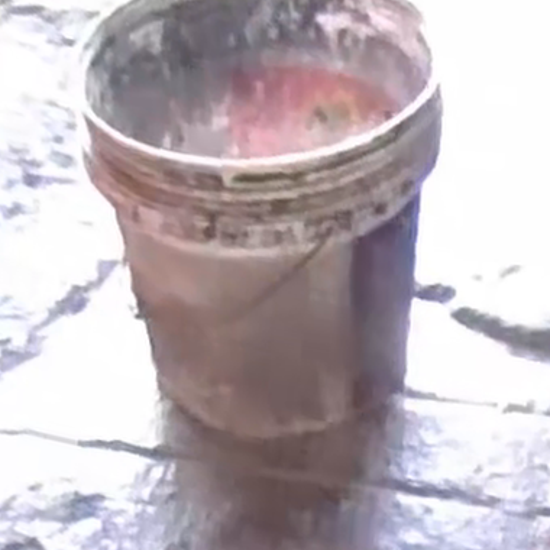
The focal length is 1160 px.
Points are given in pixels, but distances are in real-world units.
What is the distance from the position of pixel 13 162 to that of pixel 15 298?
0.683 ft

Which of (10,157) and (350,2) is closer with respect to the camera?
(350,2)

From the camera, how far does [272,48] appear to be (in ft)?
3.465

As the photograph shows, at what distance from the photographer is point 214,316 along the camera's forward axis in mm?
929

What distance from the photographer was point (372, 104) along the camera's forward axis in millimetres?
1079

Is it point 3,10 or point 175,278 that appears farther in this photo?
point 3,10

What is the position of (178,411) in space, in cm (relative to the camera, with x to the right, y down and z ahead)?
(-8.9, 12.7, 107.2)

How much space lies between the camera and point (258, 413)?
1015 mm

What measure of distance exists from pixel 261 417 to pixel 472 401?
19.6 cm

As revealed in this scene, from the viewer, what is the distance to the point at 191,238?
860 mm

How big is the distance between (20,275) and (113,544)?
350 mm

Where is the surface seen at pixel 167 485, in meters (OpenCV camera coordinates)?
(-0.094, 0.182, 0.997)

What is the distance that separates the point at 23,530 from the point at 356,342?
12.56 inches

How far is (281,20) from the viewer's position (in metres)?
1.041

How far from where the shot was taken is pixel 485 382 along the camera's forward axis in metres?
1.071

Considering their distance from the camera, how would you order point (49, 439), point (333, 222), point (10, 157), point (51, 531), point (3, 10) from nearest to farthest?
1. point (333, 222)
2. point (51, 531)
3. point (49, 439)
4. point (10, 157)
5. point (3, 10)

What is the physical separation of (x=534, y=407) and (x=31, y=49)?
75.7cm

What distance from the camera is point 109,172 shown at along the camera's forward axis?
0.876 m

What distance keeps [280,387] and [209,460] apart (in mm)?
95

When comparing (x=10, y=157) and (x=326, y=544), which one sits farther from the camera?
(x=10, y=157)

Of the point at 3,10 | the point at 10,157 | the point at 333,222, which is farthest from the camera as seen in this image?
the point at 3,10

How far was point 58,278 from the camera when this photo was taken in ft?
3.901

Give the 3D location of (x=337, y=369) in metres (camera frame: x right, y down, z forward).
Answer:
(0.053, 0.080, 0.977)
